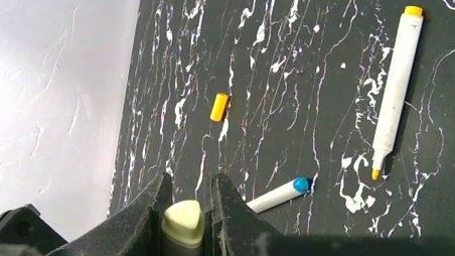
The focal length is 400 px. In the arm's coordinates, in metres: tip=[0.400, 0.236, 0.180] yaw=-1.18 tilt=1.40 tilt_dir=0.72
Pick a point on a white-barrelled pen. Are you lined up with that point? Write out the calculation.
White-barrelled pen: at (182, 226)
Where the gripper would land, going straight down: (438, 207)
Offset right in the image: about 0.027 m (as if seen from straight overhead; perspective puts the point's pixel left of the landing spot)
Offset up in the image: about -0.020 m
Image right, in the arm's axes = (cos(yaw), sin(yaw)) = (cos(-1.18), sin(-1.18)) = (0.381, -0.925)
Image up, in the arm's axes = (-sin(yaw), cos(yaw)) = (0.925, 0.381)
Move = offset right * image right + offset up * image up = 0.027 * (0.381, -0.925) + (-0.020) * (0.925, 0.381) = (-0.008, -0.033) m
Target = tip + move = (0.400, 0.236) + (-0.008, -0.033) = (0.392, 0.203) m
Length of the move = sqrt((-0.008)^2 + (-0.033)^2) = 0.034 m
Lined up (within 0.02 m)? 0.034 >= 0.02, so no
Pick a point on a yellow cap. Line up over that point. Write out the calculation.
Yellow cap: at (222, 98)
Where the gripper would land, going straight down: (438, 207)
Offset right in the image: about -0.210 m
Offset up in the image: about 0.145 m
Image right, in the arm's axes = (cos(yaw), sin(yaw)) = (cos(-1.18), sin(-1.18)) = (0.381, -0.925)
Image up, in the arm's axes = (-sin(yaw), cos(yaw)) = (0.925, 0.381)
Move = offset right * image right + offset up * image up = -0.210 * (0.381, -0.925) + 0.145 * (0.925, 0.381) = (0.054, 0.249) m
Target = tip + move = (0.400, 0.236) + (0.054, 0.249) = (0.454, 0.485) m
Length of the move = sqrt(0.054^2 + 0.249^2) = 0.255 m
Lined up before moving (within 0.02 m)? 0.255 >= 0.02, so no
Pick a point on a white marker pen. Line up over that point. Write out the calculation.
White marker pen: at (410, 25)
Where the gripper would land, going straight down: (438, 207)
Offset right in the image: about 0.010 m (as if seen from straight overhead; perspective puts the point's pixel left of the landing spot)
Offset up in the image: about 0.111 m
Image right, in the arm's axes = (cos(yaw), sin(yaw)) = (cos(-1.18), sin(-1.18)) = (0.381, -0.925)
Image up, in the arm's axes = (-sin(yaw), cos(yaw)) = (0.925, 0.381)
Move = offset right * image right + offset up * image up = 0.010 * (0.381, -0.925) + 0.111 * (0.925, 0.381) = (0.106, 0.033) m
Target = tip + move = (0.400, 0.236) + (0.106, 0.033) = (0.506, 0.269) m
Length of the move = sqrt(0.106^2 + 0.033^2) = 0.111 m
Lined up before moving (within 0.02 m)? 0.111 >= 0.02, so no
